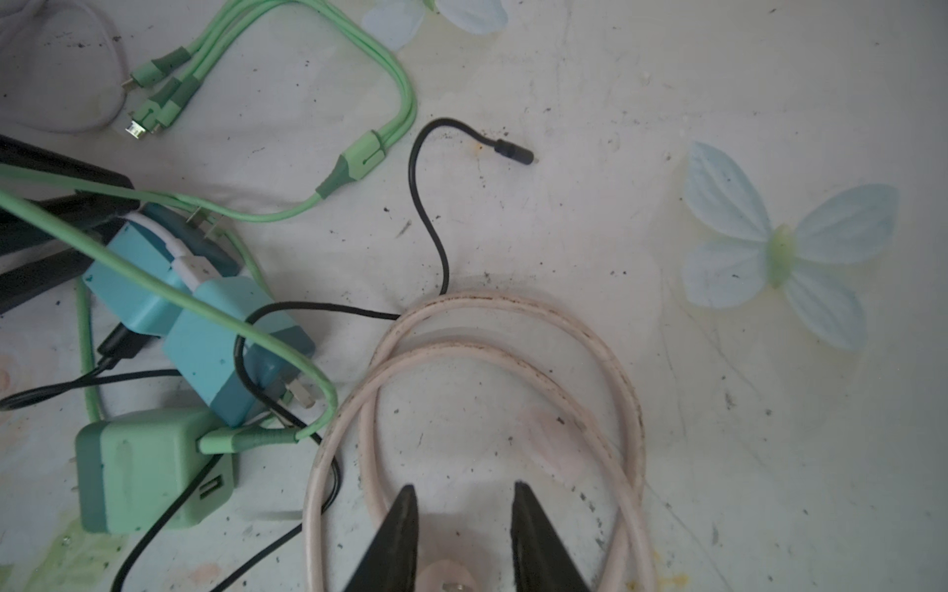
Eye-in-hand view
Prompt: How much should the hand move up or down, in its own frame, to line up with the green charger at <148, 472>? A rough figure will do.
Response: Down: 2 cm

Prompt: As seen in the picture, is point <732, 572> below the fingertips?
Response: Yes

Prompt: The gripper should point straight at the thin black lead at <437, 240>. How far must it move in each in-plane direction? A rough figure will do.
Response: Left: 1 cm, up: 4 cm

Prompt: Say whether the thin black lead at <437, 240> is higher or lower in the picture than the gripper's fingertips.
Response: Higher

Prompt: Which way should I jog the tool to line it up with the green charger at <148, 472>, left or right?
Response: Left

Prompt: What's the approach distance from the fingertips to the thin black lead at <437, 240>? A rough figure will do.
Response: About 11 cm

